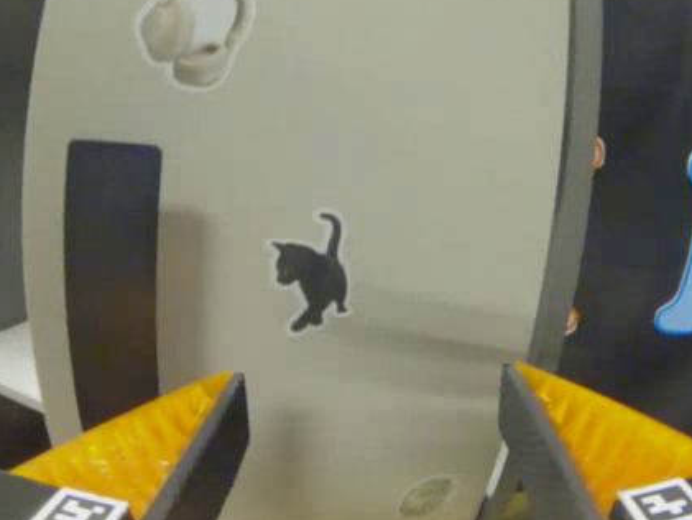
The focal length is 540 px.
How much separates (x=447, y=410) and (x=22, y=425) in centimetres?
47.0

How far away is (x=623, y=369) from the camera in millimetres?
680

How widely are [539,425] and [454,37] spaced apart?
204 mm

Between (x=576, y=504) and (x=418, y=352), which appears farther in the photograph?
(x=418, y=352)

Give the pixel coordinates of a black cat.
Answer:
(313, 272)

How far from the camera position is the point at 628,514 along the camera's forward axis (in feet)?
0.253

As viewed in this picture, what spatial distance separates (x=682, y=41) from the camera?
52.5 centimetres

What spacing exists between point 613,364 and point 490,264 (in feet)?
1.764

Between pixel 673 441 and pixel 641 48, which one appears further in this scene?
pixel 641 48

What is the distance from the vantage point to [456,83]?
240 millimetres

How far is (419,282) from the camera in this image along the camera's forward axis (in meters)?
0.268

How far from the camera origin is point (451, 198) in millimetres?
258

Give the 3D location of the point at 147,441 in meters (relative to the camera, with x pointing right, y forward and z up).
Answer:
(-0.050, 0.121, -0.054)

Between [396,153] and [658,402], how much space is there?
0.708m

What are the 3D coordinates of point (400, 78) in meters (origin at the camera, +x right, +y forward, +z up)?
(0.026, 0.235, 0.097)

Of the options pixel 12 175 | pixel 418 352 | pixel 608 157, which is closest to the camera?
pixel 418 352

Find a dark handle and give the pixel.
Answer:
[112, 278]

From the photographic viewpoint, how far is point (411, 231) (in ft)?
0.852

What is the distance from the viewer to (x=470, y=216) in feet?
0.862
